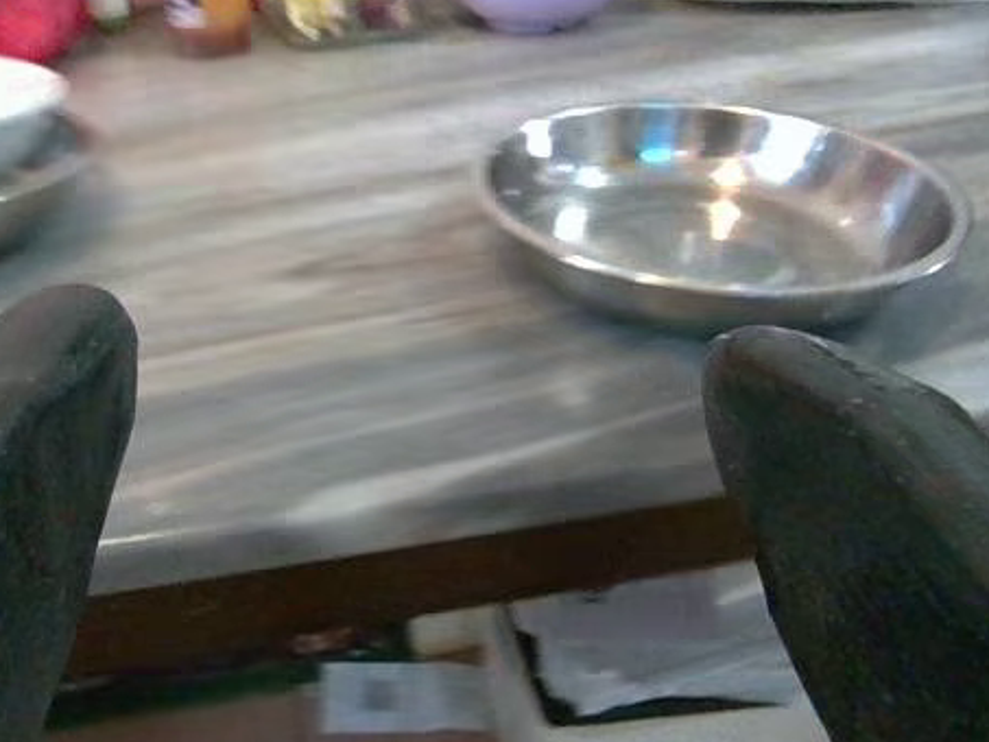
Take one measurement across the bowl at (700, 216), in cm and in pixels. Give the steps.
Physical span ~ 15.0 cm
Edges: (483, 204), (967, 231)
Span in pixels = sqrt((967 - 483)**2 + (231 - 204)**2) = 485 px
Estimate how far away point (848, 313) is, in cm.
26.1
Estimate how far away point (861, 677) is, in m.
0.072
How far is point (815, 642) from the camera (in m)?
0.079
